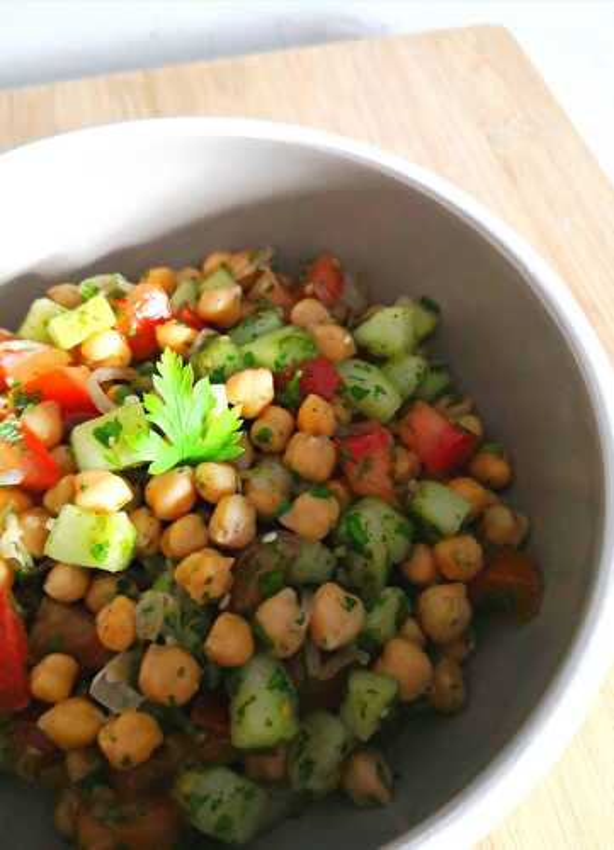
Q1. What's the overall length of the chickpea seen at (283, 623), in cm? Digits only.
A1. 1.2

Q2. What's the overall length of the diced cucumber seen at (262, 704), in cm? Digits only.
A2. 1.7

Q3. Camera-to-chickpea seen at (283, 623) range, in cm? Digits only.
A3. 25.8

